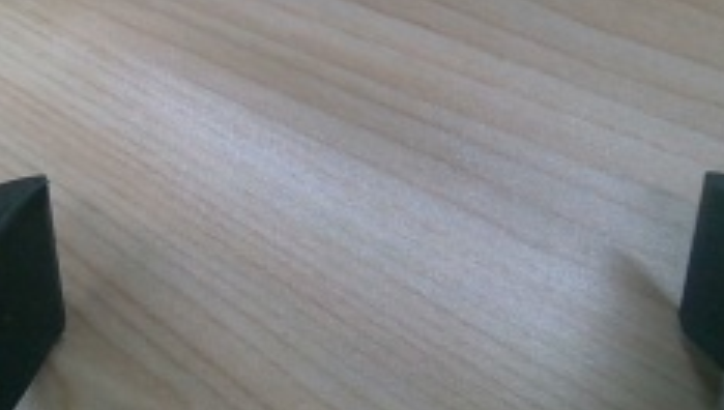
Is the camera closer to the spot at (17, 191) than to the spot at (82, 138)? Answer yes or no.
yes

closer to camera: the spot at (315, 85) or the spot at (710, 296)?
the spot at (710, 296)

From where this photo was taken, how far away is the spot at (467, 191)? Round it.
9 centimeters

What's the camera's distance to the spot at (63, 175)? Round it.
8 centimeters

I'd like the distance from the camera to the spot at (595, 191). Round it.
9 centimeters

